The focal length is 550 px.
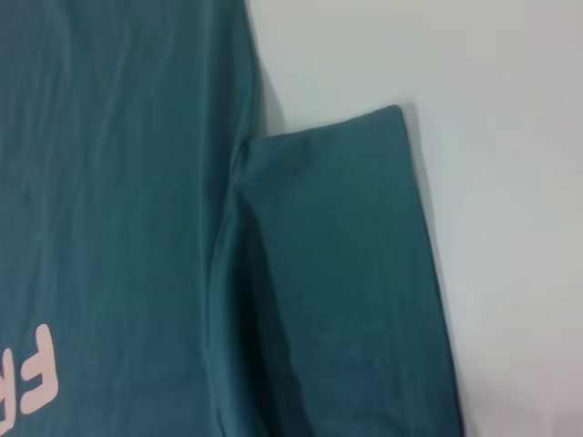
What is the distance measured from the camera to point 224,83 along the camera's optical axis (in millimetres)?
313

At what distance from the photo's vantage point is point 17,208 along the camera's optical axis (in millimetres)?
387

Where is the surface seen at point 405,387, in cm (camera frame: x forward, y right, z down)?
(22.4, 4.4, 6.7)

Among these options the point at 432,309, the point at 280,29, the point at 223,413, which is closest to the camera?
the point at 432,309

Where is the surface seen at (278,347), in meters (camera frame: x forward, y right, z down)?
(0.256, -0.009, 0.059)

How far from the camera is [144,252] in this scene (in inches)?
12.34

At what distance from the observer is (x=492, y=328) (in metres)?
0.212

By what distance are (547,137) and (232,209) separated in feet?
0.495

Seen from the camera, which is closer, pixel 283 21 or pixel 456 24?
pixel 456 24

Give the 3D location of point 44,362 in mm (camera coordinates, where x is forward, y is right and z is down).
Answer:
(333, -151, 85)

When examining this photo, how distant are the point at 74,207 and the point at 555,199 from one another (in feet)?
0.919

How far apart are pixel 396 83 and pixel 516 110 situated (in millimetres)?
57

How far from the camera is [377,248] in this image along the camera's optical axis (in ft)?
0.802

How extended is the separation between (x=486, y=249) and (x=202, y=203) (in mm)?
150

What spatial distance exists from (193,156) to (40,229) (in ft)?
0.428

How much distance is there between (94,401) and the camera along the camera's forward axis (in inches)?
11.98

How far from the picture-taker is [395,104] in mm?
258

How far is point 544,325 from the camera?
203mm

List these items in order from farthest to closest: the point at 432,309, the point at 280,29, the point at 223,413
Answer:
1. the point at 280,29
2. the point at 223,413
3. the point at 432,309

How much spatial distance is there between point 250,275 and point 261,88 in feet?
0.339

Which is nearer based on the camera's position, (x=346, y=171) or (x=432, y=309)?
(x=432, y=309)

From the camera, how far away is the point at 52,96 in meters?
0.400

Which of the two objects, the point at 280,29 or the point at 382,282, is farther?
the point at 280,29
